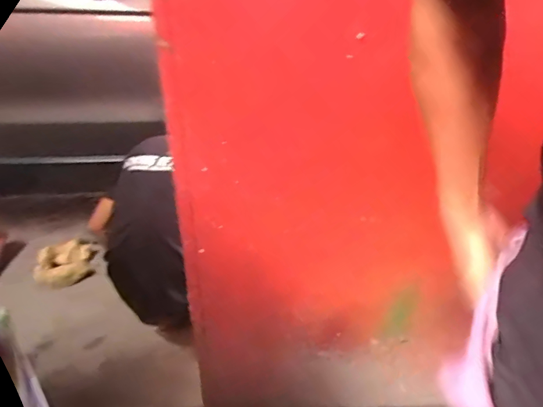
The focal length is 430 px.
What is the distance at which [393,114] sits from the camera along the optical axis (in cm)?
77.1

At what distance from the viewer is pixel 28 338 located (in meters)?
1.392

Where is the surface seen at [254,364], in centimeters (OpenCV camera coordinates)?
(-4.1, 38.8, 104.3)

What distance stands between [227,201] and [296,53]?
355 millimetres

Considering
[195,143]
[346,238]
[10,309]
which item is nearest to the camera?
[195,143]

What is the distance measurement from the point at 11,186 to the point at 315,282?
4.569 ft

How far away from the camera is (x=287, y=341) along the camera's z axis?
1.018 metres

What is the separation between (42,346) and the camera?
1405 millimetres

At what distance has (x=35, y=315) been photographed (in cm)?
148.8

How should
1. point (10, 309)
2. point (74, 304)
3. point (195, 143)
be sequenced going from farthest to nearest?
1. point (74, 304)
2. point (10, 309)
3. point (195, 143)

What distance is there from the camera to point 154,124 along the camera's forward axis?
1.538 meters

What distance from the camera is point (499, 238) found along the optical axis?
455 millimetres

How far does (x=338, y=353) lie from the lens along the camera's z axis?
1034mm

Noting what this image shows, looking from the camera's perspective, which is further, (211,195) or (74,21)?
(74,21)

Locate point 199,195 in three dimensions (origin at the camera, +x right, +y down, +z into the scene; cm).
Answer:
(-14.1, -1.7, 85.1)

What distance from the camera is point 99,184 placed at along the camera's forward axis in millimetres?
1770

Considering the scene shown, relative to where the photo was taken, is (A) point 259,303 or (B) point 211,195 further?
(A) point 259,303

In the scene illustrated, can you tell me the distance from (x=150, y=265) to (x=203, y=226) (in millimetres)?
254

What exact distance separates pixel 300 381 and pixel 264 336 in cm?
17.6

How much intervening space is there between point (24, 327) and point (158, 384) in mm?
508

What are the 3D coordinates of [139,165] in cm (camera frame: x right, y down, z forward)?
(-34.6, -10.0, 113.9)

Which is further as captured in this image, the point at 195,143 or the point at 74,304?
the point at 74,304

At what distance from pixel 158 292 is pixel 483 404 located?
82.2 cm
